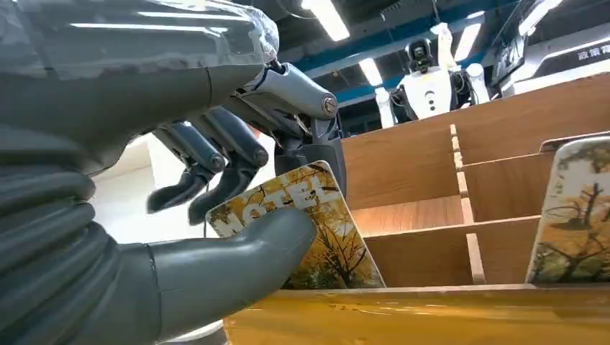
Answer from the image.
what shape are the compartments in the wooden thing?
they look rectangular.
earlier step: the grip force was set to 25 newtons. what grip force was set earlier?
it was set to 25 newtons.
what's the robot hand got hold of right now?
it's gripping a flat card with a picture of trees and the word motel on it.
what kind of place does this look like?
it looks like an indoor workshop or lab with strip lights on the ceiling.
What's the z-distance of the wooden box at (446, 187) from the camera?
0.23 m
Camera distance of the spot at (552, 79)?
4.53 m
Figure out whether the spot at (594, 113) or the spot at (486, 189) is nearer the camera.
The spot at (486, 189)
